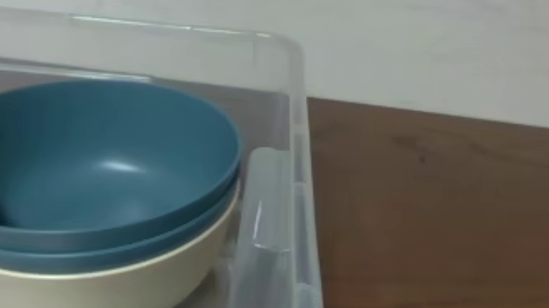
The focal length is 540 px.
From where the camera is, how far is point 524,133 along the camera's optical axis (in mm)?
592

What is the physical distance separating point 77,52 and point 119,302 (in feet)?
0.609

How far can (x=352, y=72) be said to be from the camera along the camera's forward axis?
23.96 inches

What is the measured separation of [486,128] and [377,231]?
10.09 inches

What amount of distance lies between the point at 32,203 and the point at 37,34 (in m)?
0.113

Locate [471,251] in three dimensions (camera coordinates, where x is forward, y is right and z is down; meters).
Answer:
(0.397, 0.148, 0.073)

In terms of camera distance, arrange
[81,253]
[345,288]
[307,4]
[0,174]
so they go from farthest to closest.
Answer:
[307,4], [345,288], [0,174], [81,253]

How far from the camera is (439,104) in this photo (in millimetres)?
615

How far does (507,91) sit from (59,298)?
521 millimetres

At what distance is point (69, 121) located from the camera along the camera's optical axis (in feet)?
1.152

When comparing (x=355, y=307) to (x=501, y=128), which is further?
(x=501, y=128)

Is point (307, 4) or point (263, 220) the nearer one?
point (263, 220)

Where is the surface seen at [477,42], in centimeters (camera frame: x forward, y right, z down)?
(57.7, 22.0, -12.0)

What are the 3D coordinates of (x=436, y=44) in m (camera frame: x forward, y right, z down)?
(0.583, 0.176, -0.119)

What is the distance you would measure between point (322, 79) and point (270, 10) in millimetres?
96

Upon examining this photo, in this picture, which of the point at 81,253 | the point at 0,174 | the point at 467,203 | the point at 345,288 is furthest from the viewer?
the point at 467,203

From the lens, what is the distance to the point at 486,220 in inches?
17.12

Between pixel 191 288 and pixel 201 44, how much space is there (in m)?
0.161

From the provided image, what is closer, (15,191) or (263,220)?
(263,220)

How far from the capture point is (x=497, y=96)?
601 mm

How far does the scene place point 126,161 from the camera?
363 millimetres

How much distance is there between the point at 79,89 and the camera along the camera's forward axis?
351 mm

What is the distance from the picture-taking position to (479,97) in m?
0.605
